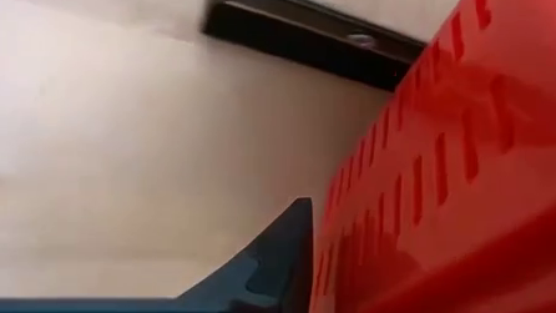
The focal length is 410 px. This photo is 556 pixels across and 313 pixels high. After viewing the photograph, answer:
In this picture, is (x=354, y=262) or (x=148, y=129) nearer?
(x=354, y=262)

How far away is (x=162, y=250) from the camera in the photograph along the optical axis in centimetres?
12.5

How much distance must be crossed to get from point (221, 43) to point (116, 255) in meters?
0.069

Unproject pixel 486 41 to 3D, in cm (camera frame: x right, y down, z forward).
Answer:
(3.8, -2.1, 7.1)

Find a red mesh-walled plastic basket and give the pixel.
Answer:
[504,166]

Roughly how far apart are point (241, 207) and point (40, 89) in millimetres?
64

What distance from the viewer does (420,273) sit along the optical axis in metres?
0.068

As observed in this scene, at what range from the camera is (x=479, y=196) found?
60mm

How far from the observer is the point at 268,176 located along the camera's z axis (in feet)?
0.424

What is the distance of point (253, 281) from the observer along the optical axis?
2.52 inches

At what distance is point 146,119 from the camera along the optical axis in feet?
0.395

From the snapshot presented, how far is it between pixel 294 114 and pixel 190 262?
0.056 meters

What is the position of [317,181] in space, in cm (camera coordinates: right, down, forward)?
(1.3, 0.8, 13.3)

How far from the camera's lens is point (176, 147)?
0.123 m

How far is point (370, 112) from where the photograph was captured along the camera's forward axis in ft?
0.442

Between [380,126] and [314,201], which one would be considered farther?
[314,201]

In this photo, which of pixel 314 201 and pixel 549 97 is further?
pixel 314 201

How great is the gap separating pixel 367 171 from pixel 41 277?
0.094 meters
